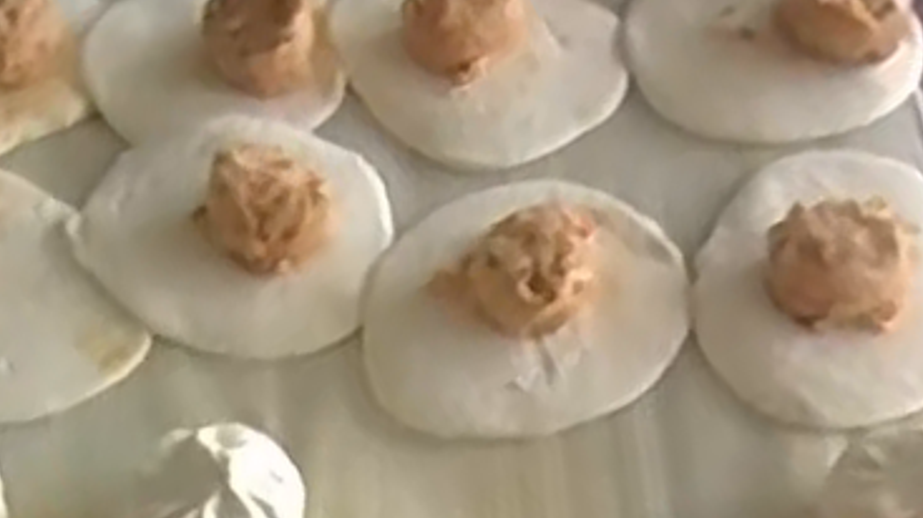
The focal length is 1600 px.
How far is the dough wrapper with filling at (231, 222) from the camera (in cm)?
52.0
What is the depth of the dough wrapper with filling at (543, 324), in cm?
49.8
